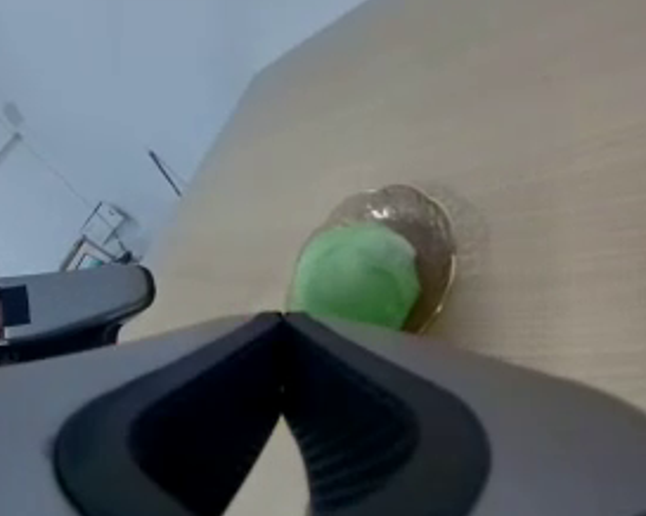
Do you have the bowl in sight? Return a boolean.
=> true
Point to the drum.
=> can't see any drum
Let me know the depth of point (306, 121). Roughly is fine. Write numbers in words.
=> fifty-five centimetres
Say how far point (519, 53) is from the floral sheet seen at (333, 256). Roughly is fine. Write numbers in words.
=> not in this picture
